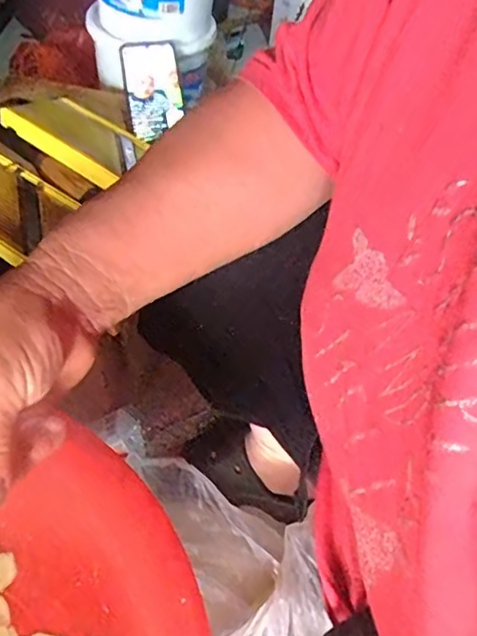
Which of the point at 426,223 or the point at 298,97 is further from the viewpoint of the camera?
the point at 298,97

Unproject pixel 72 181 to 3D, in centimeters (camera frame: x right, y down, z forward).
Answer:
(-18.8, -15.4, 63.3)

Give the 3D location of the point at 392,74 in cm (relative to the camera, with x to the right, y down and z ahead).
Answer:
(6.6, -10.5, 24.3)

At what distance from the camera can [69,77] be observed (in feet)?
3.633

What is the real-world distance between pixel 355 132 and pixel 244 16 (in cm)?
175.6

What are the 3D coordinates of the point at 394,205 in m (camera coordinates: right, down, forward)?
(0.064, -0.046, 0.230)

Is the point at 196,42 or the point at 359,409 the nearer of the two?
the point at 359,409

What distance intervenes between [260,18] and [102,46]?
1.116 meters

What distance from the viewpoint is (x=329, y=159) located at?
1.093ft

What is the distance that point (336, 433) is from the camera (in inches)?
9.50

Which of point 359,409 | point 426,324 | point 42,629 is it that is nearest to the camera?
point 426,324

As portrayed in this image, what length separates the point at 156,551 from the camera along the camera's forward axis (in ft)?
1.029

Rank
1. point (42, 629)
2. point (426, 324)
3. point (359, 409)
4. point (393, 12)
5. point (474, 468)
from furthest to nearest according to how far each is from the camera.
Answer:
point (42, 629), point (393, 12), point (359, 409), point (426, 324), point (474, 468)

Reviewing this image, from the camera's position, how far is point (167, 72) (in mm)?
772

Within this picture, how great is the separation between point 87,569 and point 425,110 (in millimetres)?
338

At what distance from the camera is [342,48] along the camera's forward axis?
0.943 ft

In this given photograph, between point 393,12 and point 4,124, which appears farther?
point 4,124

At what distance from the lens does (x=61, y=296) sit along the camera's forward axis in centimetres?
27.2

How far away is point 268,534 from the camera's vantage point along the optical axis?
0.596 meters

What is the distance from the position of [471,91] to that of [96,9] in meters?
0.792

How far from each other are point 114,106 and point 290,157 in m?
0.574

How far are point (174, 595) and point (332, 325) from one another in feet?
0.568

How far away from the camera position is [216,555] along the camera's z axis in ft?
2.075
